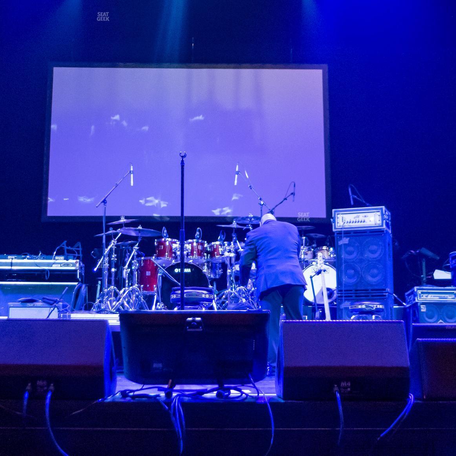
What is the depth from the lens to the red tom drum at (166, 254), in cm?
794.5
